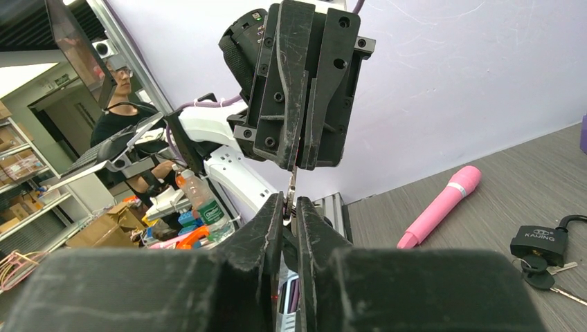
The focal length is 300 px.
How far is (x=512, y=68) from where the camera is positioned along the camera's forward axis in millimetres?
656

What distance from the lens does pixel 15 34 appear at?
3459mm

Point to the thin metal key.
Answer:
[291,185]

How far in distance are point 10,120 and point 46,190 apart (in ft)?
2.883

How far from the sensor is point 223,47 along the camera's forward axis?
28.9 centimetres

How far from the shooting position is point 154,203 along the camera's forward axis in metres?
1.378

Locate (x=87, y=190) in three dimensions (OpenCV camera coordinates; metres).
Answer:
(-2.671, 0.298, 3.813)

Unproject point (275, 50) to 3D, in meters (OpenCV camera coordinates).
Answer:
(-0.013, -0.075, 0.193)

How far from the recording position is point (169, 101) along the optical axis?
2.453 ft

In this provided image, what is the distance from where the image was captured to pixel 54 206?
3765 mm

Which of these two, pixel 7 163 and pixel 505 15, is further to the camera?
pixel 7 163

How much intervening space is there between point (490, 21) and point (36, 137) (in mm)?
4641

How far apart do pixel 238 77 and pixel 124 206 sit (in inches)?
143.73

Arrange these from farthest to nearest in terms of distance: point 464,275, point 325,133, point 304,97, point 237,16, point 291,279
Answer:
point 237,16, point 291,279, point 325,133, point 304,97, point 464,275

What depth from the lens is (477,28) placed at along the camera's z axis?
630 millimetres

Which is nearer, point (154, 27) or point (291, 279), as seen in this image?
point (291, 279)

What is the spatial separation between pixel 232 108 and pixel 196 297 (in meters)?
0.404

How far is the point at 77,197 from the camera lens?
3.813 m
